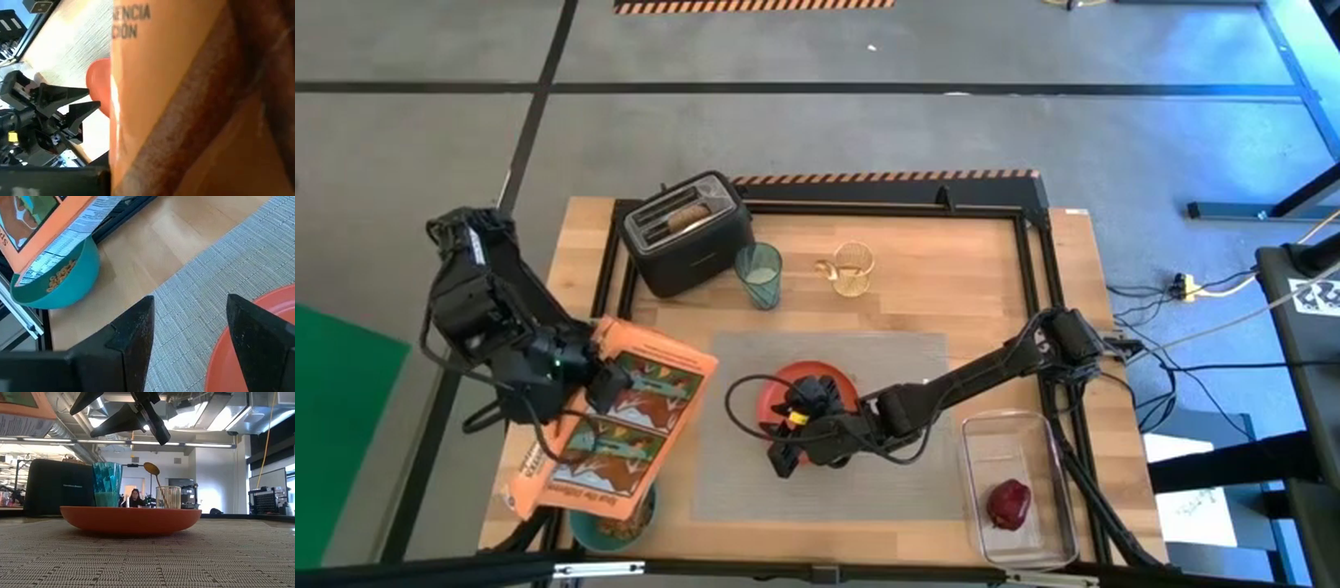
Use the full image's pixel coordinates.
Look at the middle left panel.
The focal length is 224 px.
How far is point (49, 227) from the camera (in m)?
0.223
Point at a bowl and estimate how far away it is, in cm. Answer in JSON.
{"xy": [62, 283], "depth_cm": 30.7}
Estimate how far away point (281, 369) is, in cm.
6.3
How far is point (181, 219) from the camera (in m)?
0.370
